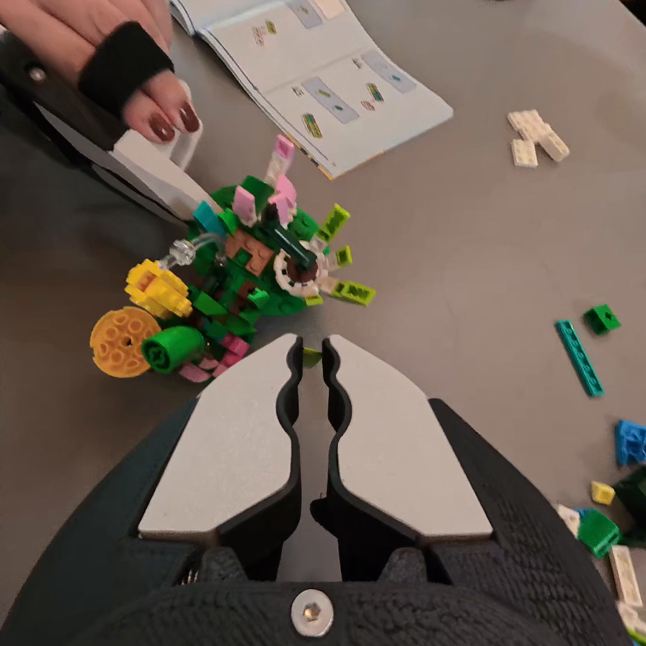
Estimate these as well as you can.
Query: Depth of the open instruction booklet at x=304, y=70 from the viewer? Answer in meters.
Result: 0.320m.
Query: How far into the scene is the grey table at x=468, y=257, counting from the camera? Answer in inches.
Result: 9.7in.
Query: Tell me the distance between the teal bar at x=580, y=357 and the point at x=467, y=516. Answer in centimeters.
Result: 19.5cm.
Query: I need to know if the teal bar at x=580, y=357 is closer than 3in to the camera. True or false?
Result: False.
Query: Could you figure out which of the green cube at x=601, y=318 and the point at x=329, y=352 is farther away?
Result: The green cube at x=601, y=318.
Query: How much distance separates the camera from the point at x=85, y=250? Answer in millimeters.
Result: 227mm.
